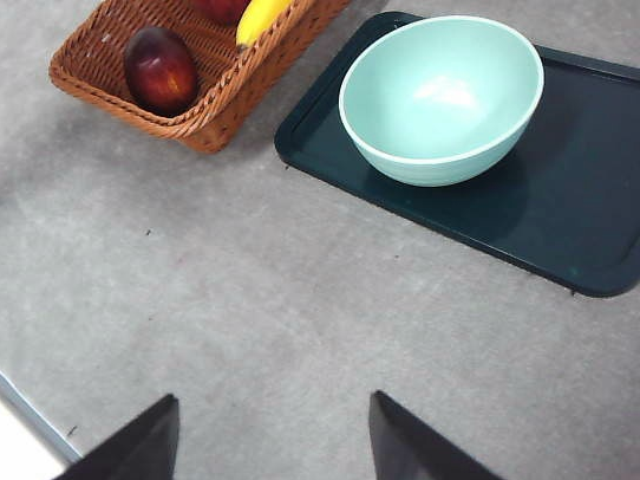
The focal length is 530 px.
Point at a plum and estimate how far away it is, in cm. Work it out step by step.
Location: (160, 70)
Edge pixels: (127, 87), (192, 55)
Apparent span = sqrt((192 - 127)^2 + (87 - 55)^2) = 72 px
True span ≈ 5.9 cm
Depth = focal length * true span / apparent span = 530 * 5.9 / 72 = 43.4 cm
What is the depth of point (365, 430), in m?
0.307
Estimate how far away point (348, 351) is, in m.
0.331
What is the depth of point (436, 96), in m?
0.386
